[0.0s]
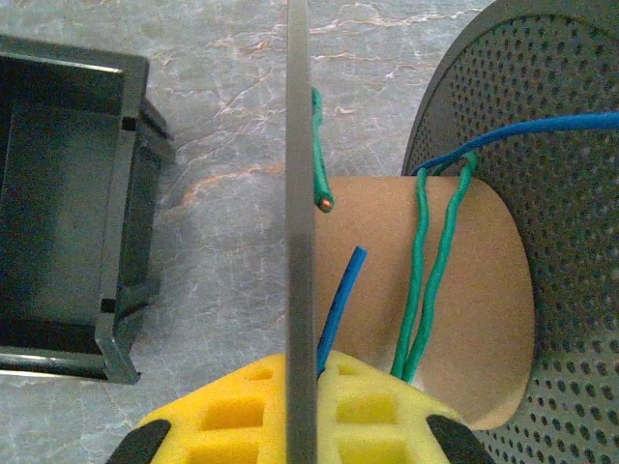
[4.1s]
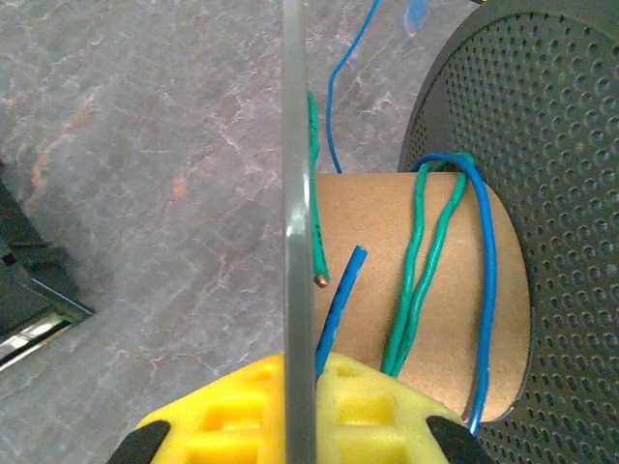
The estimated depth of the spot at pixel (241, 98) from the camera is 34 cm.
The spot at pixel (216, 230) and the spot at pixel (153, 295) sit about 8 cm from each other.
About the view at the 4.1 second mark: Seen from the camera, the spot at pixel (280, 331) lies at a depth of 35 cm.
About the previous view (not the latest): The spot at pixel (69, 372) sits 22 cm from the camera.
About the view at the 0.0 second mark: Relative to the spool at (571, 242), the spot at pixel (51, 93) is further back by 12 cm.
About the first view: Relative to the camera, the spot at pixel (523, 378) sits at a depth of 12 cm.
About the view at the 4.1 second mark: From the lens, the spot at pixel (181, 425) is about 6 cm away.
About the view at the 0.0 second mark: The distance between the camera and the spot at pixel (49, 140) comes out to 25 cm.
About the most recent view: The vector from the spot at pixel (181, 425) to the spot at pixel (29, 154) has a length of 34 cm.
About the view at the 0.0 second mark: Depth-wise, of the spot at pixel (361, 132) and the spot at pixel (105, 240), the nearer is the spot at pixel (105, 240).
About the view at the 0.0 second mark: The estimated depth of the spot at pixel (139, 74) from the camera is 19 cm.
